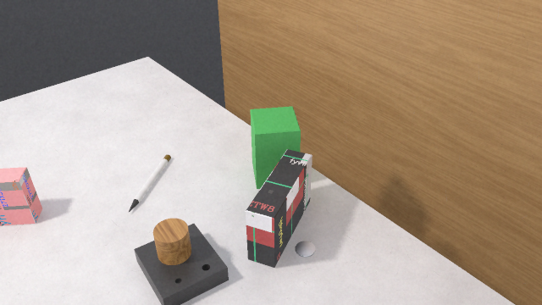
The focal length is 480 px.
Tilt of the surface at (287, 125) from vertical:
90°
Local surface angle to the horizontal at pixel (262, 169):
90°
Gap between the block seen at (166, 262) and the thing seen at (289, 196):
3 centimeters
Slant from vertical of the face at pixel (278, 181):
90°
